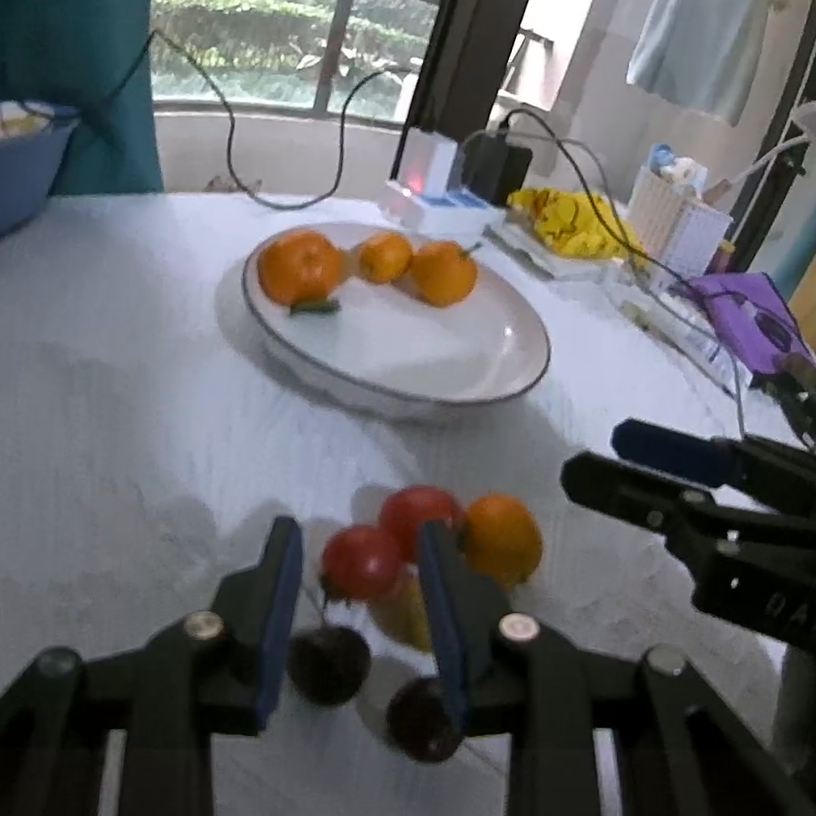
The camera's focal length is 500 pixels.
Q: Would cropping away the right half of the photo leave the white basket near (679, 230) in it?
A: no
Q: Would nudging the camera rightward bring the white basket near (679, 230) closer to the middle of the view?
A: yes
